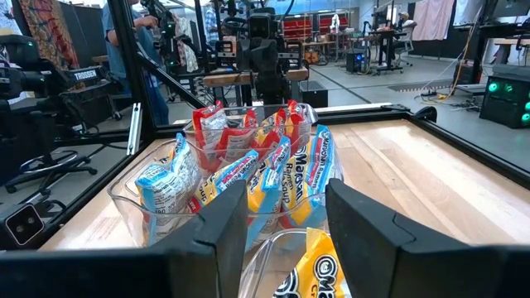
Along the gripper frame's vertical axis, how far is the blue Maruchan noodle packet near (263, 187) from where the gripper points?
down by 8.0 centimetres
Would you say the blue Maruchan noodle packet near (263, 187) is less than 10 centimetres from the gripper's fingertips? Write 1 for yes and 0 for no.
0
